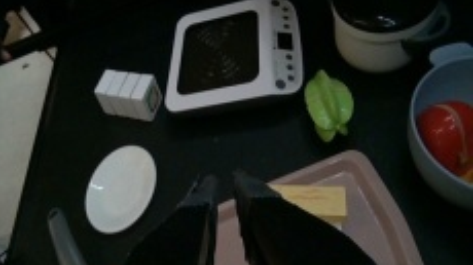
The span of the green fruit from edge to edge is 4.9 centimetres.
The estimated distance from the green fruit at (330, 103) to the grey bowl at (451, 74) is 12.0 centimetres.
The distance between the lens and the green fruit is 36.0 centimetres.
